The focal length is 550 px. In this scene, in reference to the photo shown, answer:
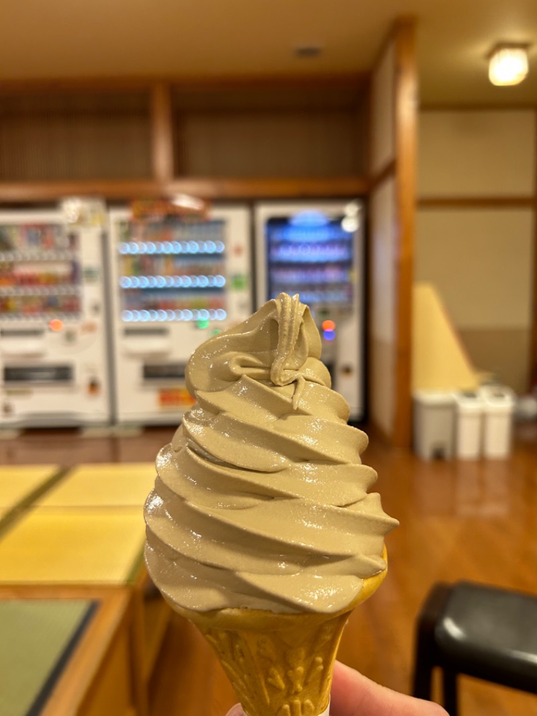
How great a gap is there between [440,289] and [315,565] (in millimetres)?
6768

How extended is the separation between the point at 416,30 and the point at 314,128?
1922 millimetres

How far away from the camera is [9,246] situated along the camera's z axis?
5961mm

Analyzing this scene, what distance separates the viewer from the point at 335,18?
4.60 metres

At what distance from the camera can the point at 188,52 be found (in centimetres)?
526

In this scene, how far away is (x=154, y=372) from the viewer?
6.09 meters

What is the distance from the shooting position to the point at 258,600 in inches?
32.4

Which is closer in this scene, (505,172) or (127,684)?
(127,684)

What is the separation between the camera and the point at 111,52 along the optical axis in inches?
206

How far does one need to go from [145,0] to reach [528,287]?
5.54 metres

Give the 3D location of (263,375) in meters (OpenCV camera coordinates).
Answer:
(-0.01, 0.03, 1.00)

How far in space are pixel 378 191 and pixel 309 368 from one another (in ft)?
16.6

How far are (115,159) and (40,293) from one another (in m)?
1.91

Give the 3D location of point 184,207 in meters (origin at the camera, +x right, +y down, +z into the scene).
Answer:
(-0.89, -1.59, 5.82)

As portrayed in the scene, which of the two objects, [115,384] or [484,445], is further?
[115,384]

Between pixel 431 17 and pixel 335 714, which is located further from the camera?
pixel 431 17

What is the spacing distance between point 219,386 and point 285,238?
16.8 feet

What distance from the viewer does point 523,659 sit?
4.85 ft

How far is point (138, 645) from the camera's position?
1.87 m

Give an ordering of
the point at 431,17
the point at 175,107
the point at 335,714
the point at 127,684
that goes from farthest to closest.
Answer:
the point at 175,107, the point at 431,17, the point at 127,684, the point at 335,714

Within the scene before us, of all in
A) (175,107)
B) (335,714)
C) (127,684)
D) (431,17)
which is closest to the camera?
(335,714)

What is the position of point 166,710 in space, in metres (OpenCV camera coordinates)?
(-0.37, 1.27, 2.00)

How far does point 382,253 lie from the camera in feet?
18.2
